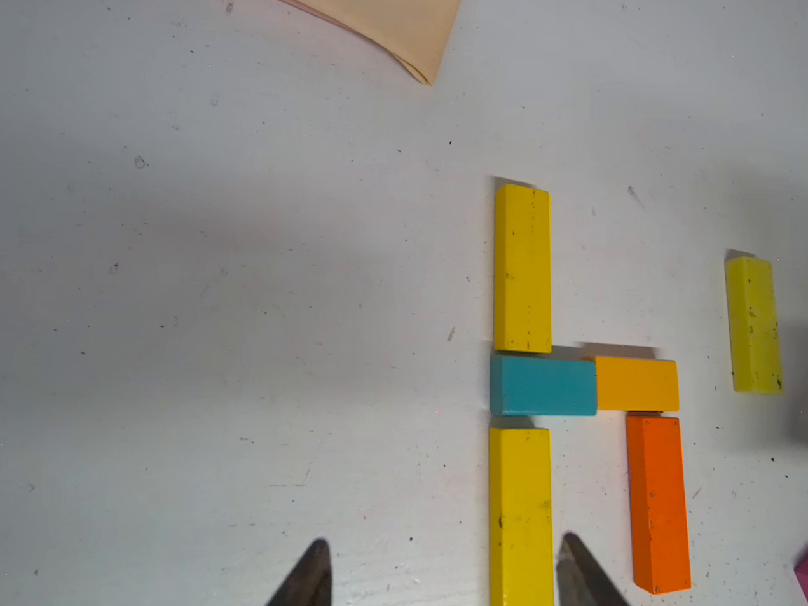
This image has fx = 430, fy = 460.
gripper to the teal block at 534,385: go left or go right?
right
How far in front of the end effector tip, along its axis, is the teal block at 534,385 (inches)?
5.0 in
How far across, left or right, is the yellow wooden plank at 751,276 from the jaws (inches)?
right by 8.6 in
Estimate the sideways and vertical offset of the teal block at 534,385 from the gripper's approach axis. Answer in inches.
right by 2.0 in, down by 1.9 in
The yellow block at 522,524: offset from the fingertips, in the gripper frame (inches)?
right by 1.6 in, down by 3.9 in, forward by 3.4 in
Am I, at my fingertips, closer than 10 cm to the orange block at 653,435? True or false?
false
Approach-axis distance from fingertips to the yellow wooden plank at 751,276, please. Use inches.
8.5 in
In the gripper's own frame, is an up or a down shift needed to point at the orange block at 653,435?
down
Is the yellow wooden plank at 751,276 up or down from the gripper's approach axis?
down
